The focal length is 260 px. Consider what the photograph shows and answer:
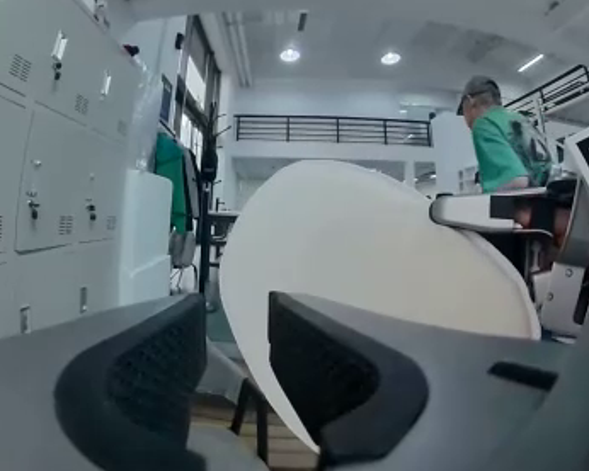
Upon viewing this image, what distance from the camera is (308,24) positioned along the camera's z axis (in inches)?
170.58

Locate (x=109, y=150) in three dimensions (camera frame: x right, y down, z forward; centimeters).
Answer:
(-79.3, -34.1, 88.5)

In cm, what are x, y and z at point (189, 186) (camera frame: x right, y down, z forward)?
(-91.4, -41.4, 210.7)

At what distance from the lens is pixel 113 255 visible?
3.389 feet

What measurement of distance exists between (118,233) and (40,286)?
50.1 centimetres

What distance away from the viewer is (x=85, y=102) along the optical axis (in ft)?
2.190

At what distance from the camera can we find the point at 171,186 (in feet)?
5.019

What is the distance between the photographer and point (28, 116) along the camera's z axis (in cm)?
43.3

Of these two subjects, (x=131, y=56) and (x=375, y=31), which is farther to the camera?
(x=375, y=31)

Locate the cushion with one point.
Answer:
(375,255)

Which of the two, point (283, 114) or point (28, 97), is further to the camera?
point (283, 114)

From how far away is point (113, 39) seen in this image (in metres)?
0.716

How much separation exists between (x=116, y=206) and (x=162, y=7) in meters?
1.687

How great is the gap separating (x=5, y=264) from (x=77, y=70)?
706 mm

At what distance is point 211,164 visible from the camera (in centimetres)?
196.9

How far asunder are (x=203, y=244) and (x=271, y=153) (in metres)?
5.082

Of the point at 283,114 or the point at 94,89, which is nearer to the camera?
the point at 94,89

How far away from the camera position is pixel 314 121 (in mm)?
6484
